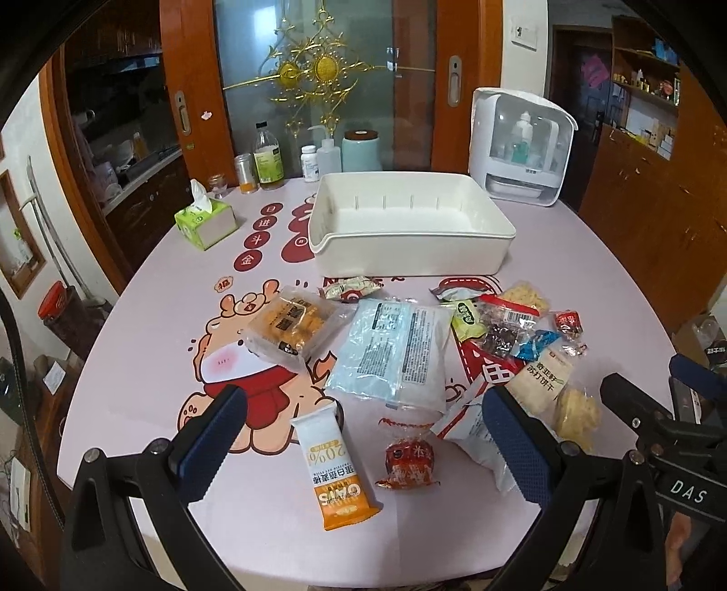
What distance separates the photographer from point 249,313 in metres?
0.392

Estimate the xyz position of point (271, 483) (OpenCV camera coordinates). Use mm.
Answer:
(-91, 177, 233)

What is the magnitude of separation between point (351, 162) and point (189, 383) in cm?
61.8

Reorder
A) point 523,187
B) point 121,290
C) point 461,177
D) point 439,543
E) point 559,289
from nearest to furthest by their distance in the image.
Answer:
1. point 439,543
2. point 559,289
3. point 461,177
4. point 523,187
5. point 121,290

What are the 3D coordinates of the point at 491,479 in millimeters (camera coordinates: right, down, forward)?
(133, 176, 225)

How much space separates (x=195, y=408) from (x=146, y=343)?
0.173 metres

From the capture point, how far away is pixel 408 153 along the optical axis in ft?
2.463

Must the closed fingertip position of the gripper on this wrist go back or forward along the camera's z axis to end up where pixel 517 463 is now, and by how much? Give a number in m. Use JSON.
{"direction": "back", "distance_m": 0.057}

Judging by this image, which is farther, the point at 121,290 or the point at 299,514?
the point at 121,290

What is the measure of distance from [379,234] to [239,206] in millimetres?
478

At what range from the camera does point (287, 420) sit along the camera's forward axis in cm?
28.2

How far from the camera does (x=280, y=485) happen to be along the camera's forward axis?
0.232 metres

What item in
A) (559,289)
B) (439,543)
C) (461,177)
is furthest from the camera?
(461,177)

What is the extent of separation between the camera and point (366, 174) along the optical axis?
0.528 m

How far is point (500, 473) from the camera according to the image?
22.7 cm

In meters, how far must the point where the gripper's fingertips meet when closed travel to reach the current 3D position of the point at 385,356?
0.177

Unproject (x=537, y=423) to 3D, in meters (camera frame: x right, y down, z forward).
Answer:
(0.060, 0.039, 0.076)

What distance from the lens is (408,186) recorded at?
1.793ft

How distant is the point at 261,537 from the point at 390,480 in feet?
0.471

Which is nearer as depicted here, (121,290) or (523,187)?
(523,187)

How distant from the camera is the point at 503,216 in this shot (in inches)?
15.80

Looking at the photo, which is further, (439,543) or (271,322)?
(271,322)

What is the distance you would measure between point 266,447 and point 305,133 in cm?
79.1

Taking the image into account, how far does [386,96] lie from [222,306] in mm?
691

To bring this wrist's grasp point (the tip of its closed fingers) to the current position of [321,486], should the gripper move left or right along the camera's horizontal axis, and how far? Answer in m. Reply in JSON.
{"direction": "left", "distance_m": 0.037}

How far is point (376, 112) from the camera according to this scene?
0.656 metres

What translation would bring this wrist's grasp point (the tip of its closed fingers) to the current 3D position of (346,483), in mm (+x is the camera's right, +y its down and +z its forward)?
(-13, 124, 88)
